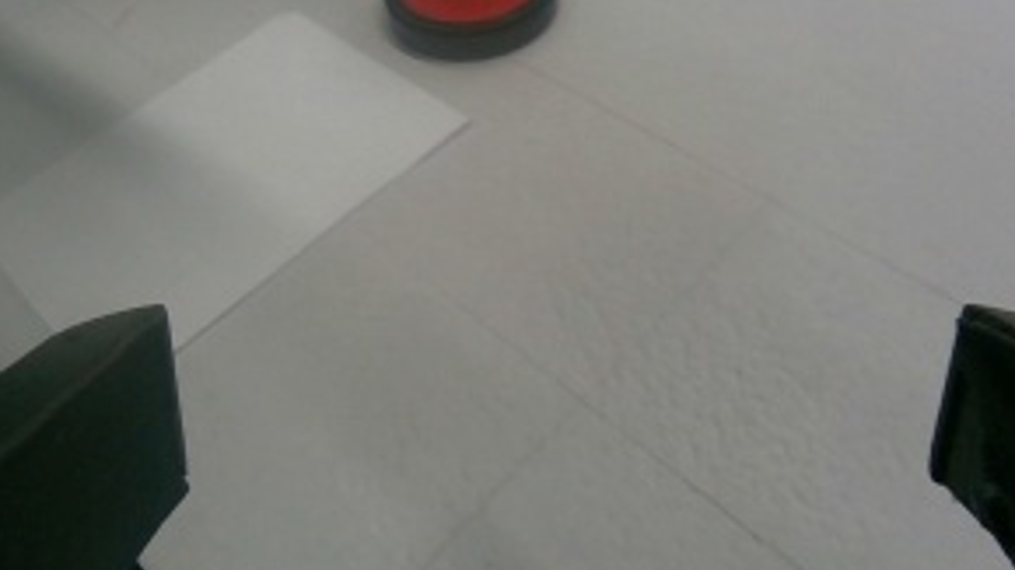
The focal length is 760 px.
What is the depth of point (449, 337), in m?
0.221
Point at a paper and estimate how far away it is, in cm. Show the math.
Location: (218, 190)
Opposite edges: (34, 310), (389, 73)
Size in pixels = √((389 - 34)² + (310 - 73)²) = 427 px
Actual size ≈ 14.6 cm
Depth = focal length · actual size / size in pixels = 760 · 14.6 / 427 = 26.0 cm
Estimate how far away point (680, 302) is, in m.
0.220
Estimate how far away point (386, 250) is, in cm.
24.1
